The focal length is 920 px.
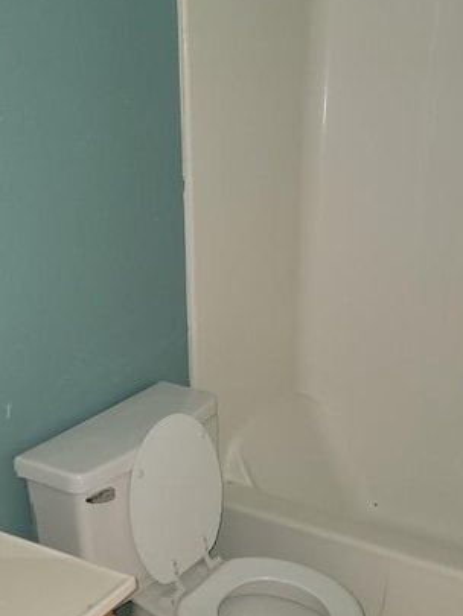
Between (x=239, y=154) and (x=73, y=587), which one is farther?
(x=239, y=154)

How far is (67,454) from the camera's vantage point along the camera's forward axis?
6.38ft

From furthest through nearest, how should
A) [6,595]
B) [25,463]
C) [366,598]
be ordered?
[366,598] > [25,463] > [6,595]

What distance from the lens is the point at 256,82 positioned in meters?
2.51

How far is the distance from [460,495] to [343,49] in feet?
4.58

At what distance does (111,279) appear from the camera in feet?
7.09

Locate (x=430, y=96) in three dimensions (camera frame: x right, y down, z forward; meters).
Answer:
(0.58, -0.61, 2.61)

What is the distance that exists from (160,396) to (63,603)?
3.00ft

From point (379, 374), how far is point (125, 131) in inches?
46.7

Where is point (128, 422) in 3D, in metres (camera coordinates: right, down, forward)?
(-0.23, 0.26, 2.11)

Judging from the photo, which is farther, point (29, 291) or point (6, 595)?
point (29, 291)

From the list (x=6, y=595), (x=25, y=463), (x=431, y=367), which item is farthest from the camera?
(x=431, y=367)

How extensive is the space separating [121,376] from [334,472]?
0.93 metres

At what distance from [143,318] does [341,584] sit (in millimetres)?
820

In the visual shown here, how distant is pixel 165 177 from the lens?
7.46 ft

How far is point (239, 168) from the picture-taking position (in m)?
2.51

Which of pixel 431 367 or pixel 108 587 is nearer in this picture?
pixel 108 587

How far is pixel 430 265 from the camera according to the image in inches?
106

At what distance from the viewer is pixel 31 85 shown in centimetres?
184

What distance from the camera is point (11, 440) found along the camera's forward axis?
195cm

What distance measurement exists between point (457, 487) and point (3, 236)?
1.64 meters

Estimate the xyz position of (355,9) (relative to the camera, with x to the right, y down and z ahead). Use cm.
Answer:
(37, -88, 266)

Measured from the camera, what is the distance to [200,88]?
7.56 ft
